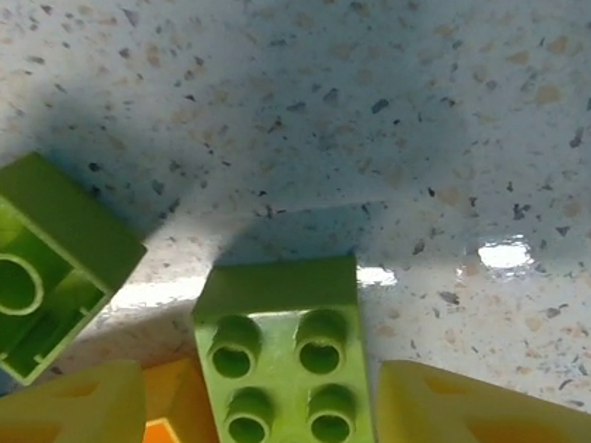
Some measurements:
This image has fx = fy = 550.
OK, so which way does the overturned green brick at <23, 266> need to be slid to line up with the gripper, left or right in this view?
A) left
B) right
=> B
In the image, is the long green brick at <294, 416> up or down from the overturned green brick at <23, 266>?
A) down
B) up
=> A
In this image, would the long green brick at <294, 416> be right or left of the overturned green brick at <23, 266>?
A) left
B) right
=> B
